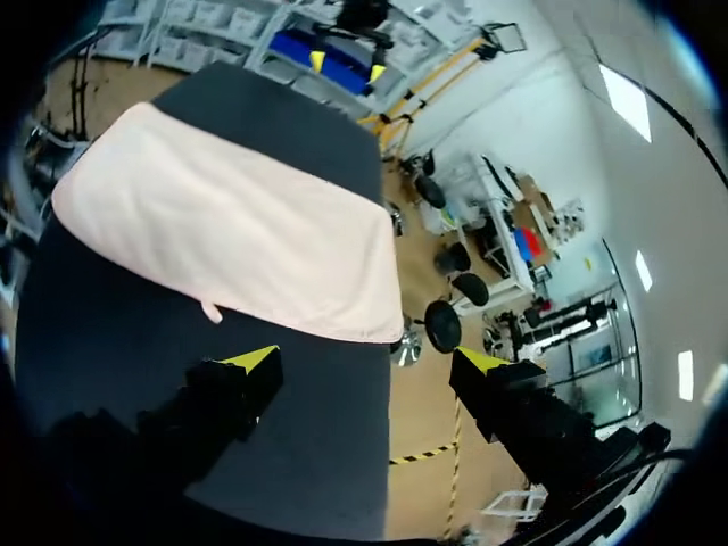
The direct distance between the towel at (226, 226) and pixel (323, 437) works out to 0.357 meters.
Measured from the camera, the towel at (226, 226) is 0.328 meters away.
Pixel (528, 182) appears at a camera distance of 2.316 meters.
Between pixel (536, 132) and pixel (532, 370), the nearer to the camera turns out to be pixel (532, 370).
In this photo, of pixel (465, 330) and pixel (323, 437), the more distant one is pixel (465, 330).
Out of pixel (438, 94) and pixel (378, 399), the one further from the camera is pixel (438, 94).
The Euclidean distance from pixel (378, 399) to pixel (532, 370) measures 0.363 meters.
